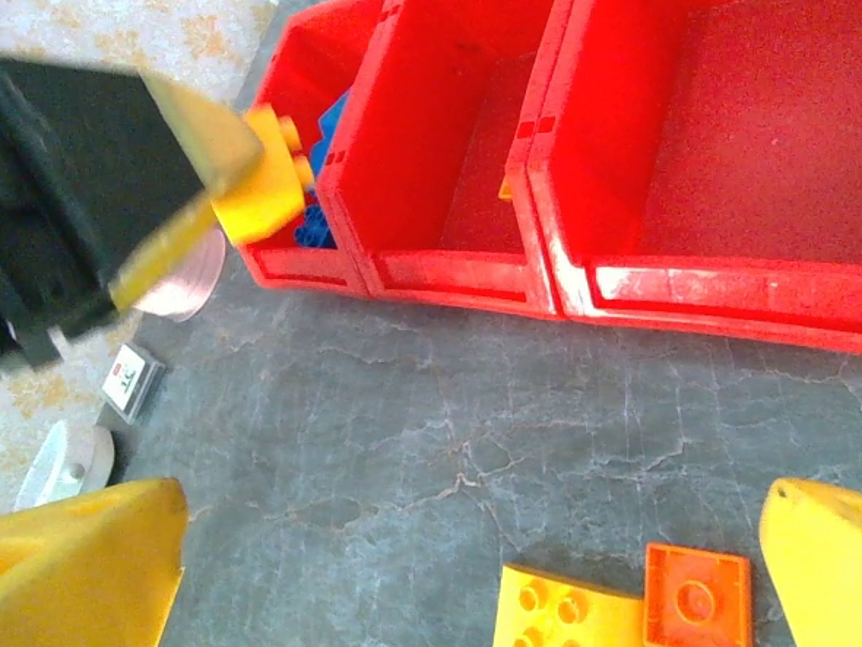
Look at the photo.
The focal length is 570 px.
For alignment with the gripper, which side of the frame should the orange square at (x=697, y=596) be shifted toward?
Left
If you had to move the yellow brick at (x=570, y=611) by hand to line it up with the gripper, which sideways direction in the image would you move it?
Left
